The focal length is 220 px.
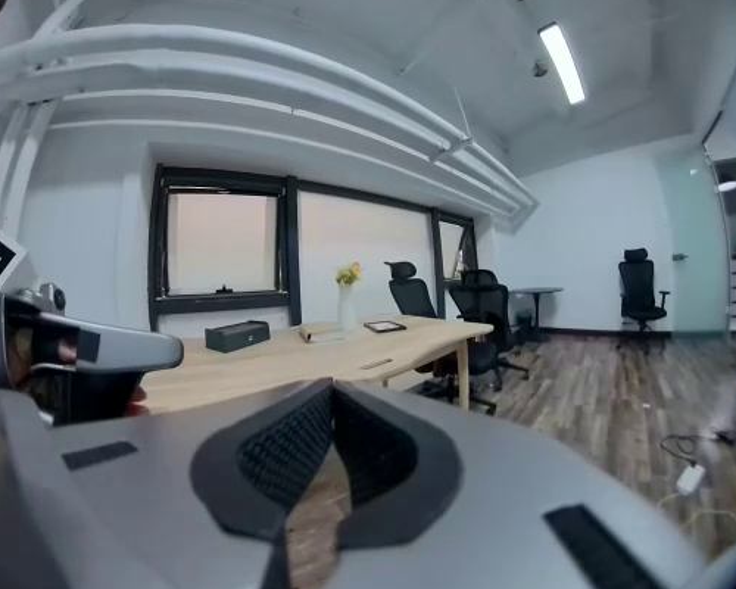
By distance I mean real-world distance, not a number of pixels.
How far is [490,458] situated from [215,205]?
66.50 inches

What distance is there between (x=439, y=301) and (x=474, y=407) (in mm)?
1212

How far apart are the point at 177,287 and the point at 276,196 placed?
92.3 centimetres

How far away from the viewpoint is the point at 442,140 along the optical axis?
4.832ft

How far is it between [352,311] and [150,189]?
1.361 meters

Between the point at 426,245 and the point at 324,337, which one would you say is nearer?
the point at 324,337

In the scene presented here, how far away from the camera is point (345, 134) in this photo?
1.267 m

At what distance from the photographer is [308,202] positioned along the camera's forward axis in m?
1.574

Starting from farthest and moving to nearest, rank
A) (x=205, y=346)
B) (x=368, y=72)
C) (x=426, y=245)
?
(x=426, y=245), (x=368, y=72), (x=205, y=346)

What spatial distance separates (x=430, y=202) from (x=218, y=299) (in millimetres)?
2167

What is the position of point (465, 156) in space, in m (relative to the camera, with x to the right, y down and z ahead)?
(0.925, -1.225, 1.748)

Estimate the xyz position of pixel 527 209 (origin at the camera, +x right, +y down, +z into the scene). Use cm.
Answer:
(254.9, -126.5, 301.9)

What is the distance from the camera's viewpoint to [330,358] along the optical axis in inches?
27.01

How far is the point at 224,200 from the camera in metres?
1.239

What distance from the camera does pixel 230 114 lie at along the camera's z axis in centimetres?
84.4

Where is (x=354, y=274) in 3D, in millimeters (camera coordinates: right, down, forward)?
(-63, -90, 999)

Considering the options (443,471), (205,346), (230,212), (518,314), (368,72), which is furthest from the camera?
(518,314)

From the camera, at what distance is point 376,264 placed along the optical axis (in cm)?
196.9

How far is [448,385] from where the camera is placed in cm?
155.8

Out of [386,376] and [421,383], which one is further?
[421,383]

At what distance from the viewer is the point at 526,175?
2.907m

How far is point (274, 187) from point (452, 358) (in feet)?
5.407
